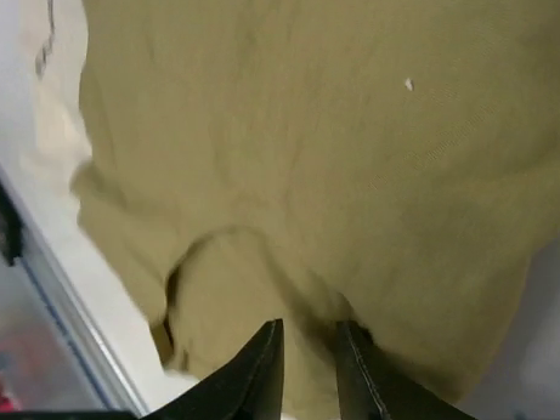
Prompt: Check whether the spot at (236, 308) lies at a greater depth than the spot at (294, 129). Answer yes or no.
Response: Yes.

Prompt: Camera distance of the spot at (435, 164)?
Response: 10.3 centimeters.

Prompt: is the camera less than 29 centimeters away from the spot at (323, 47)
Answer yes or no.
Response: Yes.

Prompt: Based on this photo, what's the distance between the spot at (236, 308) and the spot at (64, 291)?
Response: 22.4 centimeters.

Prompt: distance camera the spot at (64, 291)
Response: 36.1 centimeters.

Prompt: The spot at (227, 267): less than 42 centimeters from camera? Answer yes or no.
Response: Yes.

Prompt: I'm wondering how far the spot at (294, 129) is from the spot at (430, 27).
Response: 4.8 centimeters.

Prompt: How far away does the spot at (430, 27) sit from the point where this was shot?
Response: 9.7 centimeters.

